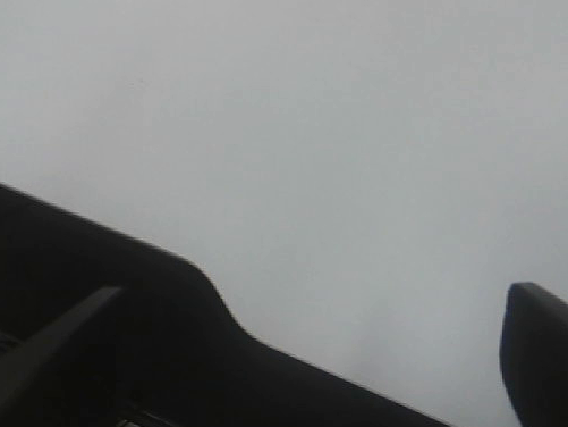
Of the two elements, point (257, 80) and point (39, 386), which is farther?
point (257, 80)

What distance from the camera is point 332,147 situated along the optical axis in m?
0.347

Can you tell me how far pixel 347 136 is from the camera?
1.143 ft

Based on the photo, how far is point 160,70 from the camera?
1.194 ft

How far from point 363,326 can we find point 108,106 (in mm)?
205

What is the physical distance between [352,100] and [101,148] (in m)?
0.157

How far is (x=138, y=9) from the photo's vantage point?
376 millimetres

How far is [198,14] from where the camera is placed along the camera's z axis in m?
0.374

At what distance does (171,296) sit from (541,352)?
0.250m

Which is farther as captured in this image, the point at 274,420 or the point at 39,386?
the point at 274,420

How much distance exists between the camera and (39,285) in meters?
0.332

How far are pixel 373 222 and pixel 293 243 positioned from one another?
0.161ft

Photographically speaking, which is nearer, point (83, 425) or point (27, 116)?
point (83, 425)

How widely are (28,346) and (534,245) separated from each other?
0.296 metres

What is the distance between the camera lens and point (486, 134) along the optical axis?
0.345 meters

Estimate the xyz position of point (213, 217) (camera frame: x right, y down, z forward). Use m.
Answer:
(-0.041, 0.002, 0.338)

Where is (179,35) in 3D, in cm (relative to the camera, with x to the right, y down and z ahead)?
(-6.8, -11.6, 37.0)

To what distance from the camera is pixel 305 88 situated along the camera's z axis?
358 mm

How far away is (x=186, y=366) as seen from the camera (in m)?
0.316

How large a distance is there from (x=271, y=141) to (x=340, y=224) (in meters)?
0.067

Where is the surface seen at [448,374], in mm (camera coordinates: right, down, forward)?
(89, 86, 308)
